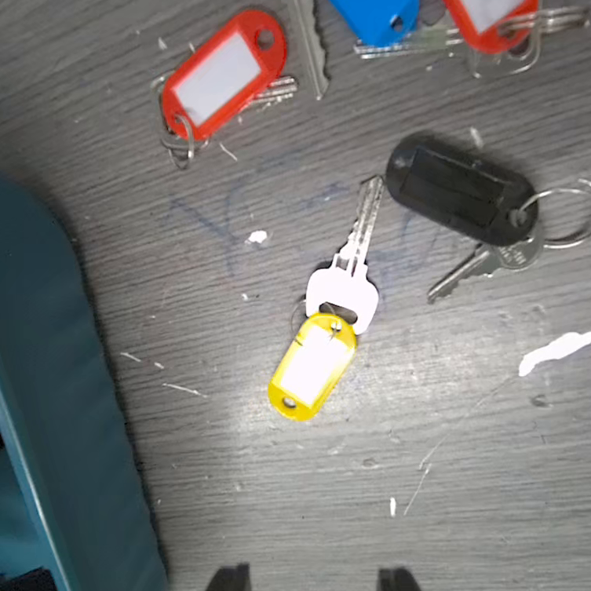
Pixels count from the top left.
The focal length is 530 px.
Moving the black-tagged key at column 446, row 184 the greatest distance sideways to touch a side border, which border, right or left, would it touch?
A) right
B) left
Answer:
B
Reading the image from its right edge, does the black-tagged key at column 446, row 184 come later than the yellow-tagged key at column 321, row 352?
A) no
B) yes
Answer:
A
